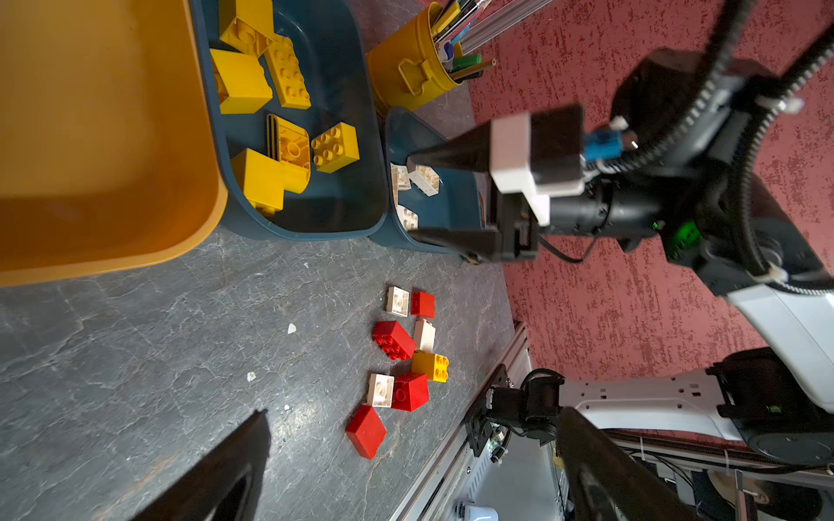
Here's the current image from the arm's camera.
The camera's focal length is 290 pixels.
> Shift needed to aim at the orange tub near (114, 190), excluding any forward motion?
left 18.9 centimeters, then up 4.0 centimeters
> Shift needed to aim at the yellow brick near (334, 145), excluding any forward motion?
left 7.6 centimeters, then up 5.0 centimeters
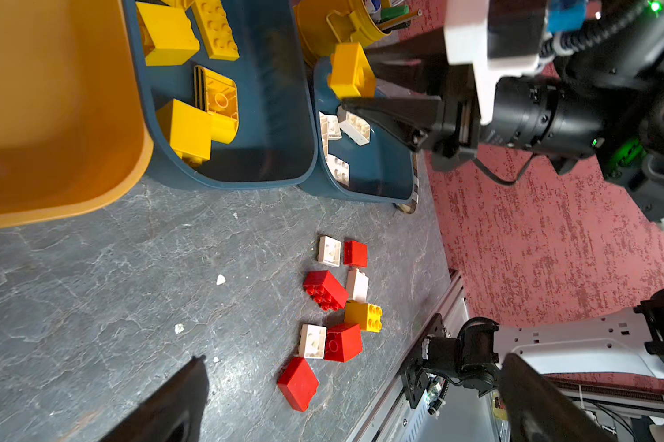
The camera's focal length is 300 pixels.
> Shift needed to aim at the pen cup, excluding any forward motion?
left 2.2 centimeters, then up 11.6 centimeters
